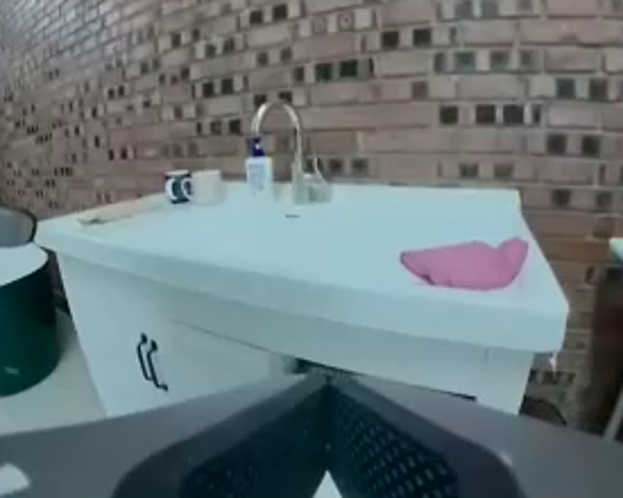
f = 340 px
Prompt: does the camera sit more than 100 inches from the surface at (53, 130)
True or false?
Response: False

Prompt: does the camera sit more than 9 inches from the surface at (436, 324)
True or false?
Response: True

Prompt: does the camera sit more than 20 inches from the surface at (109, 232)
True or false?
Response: True

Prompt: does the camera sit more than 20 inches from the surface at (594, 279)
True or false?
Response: True

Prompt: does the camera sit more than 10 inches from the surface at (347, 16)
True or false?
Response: True

